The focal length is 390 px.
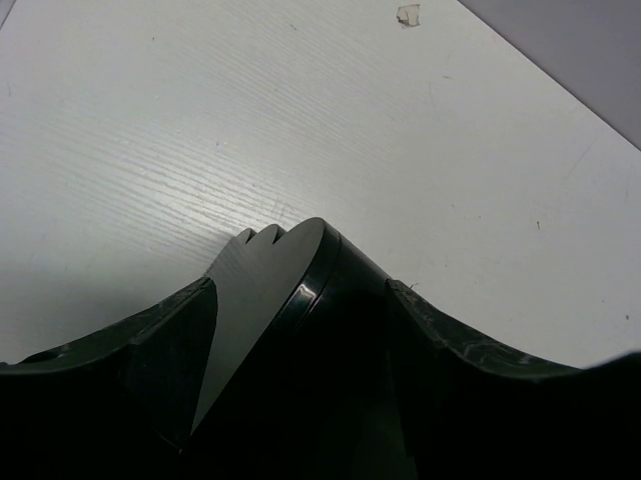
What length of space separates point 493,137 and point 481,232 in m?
0.10

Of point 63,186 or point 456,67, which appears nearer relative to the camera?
point 63,186

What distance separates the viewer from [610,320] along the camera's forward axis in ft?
1.63

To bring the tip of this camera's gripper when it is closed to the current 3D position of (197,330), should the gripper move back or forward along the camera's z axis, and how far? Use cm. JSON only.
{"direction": "back", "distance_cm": 2.4}

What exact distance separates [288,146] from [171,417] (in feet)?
0.85

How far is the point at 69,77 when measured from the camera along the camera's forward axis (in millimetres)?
266

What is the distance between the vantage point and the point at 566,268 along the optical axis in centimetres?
46.3

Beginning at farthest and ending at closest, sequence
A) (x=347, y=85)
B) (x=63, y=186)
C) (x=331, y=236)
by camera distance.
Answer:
(x=347, y=85)
(x=63, y=186)
(x=331, y=236)

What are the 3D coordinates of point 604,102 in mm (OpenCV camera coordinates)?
(349, -169, 465)

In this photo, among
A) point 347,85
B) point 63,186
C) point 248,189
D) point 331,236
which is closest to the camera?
point 331,236

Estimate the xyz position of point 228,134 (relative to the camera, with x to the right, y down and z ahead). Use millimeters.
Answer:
(-66, -86, 308)

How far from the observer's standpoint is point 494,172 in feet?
1.37

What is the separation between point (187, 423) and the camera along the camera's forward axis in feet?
0.38

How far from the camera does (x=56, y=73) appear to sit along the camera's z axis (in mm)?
263

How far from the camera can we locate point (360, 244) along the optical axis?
1.159 feet

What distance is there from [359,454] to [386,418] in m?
0.02

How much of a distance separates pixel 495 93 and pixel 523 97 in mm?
43

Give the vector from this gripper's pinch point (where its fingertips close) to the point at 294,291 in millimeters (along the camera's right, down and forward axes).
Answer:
(-1, 0, -13)

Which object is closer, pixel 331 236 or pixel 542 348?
pixel 331 236

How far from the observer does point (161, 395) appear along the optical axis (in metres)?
0.10

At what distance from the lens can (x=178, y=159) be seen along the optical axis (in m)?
0.29

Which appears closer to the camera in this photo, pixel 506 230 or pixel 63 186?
pixel 63 186

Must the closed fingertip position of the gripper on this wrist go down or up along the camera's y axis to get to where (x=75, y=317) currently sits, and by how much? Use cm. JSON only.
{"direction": "down", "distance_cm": 3.4}

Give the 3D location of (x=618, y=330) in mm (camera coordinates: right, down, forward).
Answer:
(395, 112, 502)

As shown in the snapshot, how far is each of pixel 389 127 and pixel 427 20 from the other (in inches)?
4.72

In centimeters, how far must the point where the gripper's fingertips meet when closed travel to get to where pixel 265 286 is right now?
1.9

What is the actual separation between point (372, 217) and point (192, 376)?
0.860ft
